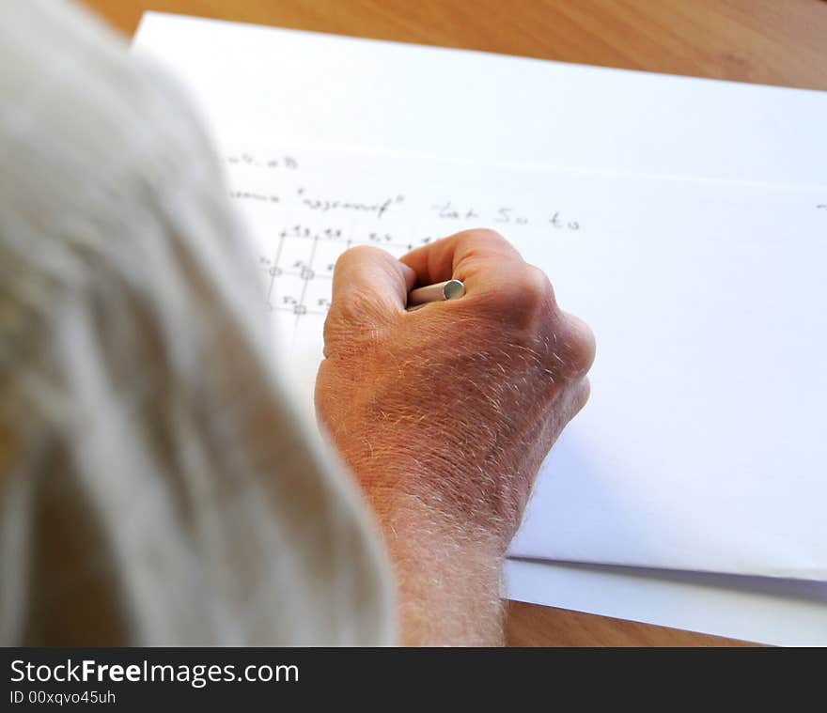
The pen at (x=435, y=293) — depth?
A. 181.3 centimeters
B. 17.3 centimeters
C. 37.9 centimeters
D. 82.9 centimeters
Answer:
C
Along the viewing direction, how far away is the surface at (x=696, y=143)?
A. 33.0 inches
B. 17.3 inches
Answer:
B
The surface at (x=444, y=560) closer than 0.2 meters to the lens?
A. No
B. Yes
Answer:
A
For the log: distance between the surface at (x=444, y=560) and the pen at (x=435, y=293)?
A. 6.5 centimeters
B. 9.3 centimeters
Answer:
B
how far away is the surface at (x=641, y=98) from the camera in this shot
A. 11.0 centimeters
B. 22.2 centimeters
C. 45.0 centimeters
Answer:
C
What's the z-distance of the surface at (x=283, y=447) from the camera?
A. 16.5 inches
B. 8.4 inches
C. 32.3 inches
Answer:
B
